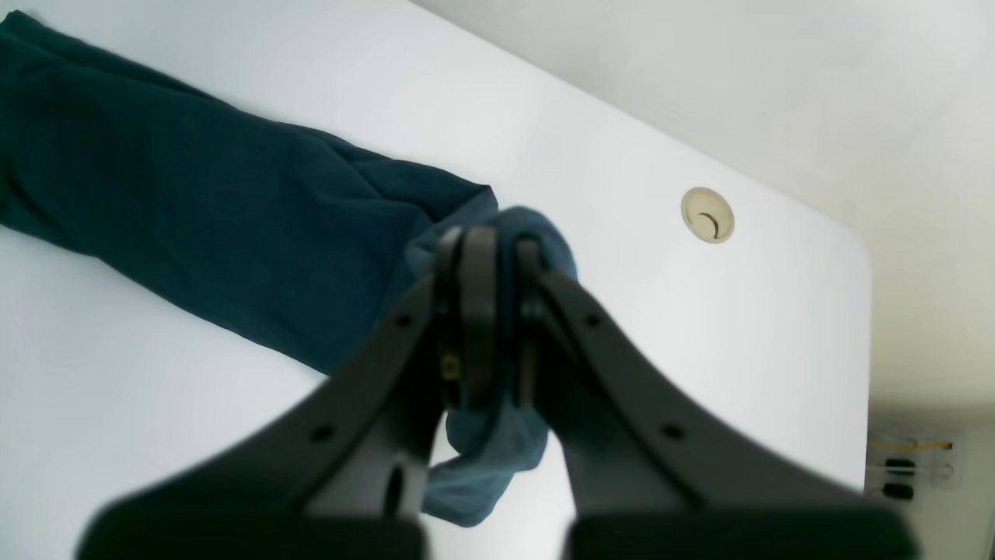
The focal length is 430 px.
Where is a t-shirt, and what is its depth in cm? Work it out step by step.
Position in the image: (195, 218)
Opposite edges: (221, 326), (296, 126)
Apparent size = √((296 − 221)² + (326 − 126)²) = 214 px
Actual size ≈ 17.7 cm
Distance = focal length × actual size / apparent size = 430 × 17.7 / 214 = 35.6 cm
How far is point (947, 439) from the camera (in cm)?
104.7
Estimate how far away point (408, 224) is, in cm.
36.2
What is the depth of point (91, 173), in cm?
32.2
